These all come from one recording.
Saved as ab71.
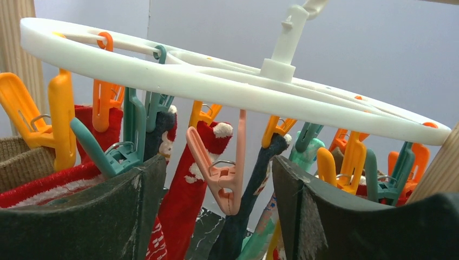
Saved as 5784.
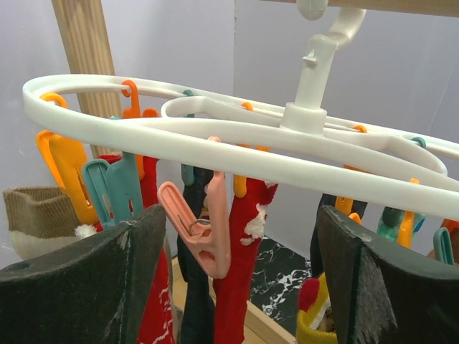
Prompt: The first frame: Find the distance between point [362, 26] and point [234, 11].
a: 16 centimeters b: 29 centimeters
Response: b

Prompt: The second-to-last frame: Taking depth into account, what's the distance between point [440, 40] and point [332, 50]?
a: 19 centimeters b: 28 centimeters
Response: a

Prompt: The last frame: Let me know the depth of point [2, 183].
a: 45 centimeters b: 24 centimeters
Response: a

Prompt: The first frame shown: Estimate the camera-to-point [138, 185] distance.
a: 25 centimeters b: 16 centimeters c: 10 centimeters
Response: c

